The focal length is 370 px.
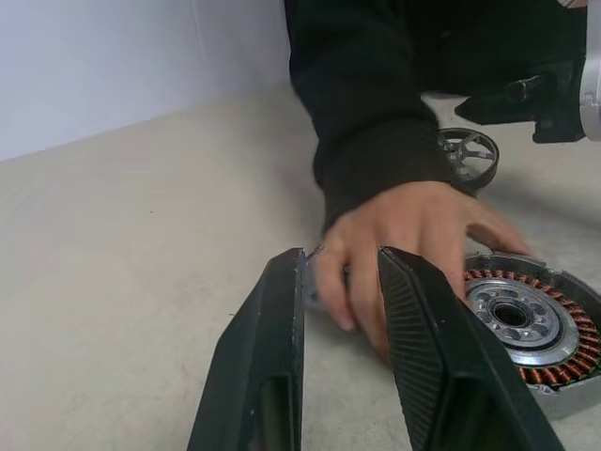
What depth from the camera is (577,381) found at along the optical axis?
163 millimetres

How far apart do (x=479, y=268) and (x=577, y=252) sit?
9.7cm

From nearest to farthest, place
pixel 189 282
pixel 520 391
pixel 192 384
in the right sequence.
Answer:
pixel 520 391, pixel 192 384, pixel 189 282

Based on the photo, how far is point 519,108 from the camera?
10.18 inches

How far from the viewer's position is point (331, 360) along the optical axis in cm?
20.7

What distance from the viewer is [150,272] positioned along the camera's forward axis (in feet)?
0.922

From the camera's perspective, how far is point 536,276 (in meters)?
0.211

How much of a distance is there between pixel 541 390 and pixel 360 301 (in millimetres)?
87

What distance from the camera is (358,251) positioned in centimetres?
20.4

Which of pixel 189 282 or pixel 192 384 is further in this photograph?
pixel 189 282

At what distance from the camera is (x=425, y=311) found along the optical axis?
0.226ft

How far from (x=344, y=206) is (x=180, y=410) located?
5.81 inches

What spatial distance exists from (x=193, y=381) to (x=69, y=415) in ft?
0.211

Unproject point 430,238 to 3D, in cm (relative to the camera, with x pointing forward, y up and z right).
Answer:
(19.6, -0.6, 6.8)

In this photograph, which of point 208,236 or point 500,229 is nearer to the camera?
point 500,229

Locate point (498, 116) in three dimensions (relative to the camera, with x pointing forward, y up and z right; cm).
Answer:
(27.3, 8.3, 14.5)

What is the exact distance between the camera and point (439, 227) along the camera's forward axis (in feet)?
0.651

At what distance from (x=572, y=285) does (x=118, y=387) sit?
25.4 centimetres

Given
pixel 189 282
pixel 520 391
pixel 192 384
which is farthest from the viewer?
pixel 189 282

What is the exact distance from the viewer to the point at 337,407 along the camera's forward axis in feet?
0.612

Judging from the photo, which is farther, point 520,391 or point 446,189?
point 446,189

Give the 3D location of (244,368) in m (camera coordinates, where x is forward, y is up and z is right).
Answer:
(0.060, -0.023, -0.009)

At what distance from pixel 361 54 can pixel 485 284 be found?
0.642 ft
